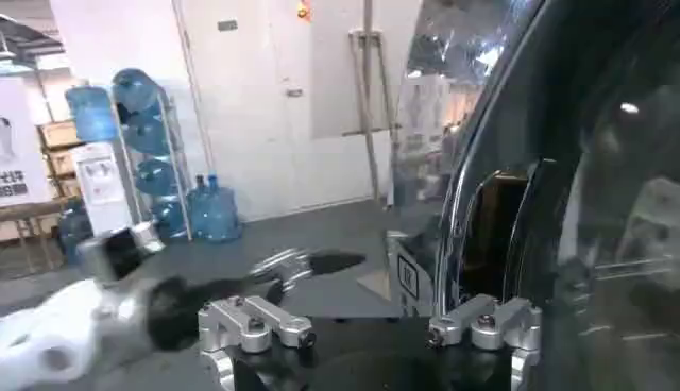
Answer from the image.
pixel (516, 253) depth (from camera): 7.9in
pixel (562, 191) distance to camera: 7.6in
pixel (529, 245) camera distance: 7.9in
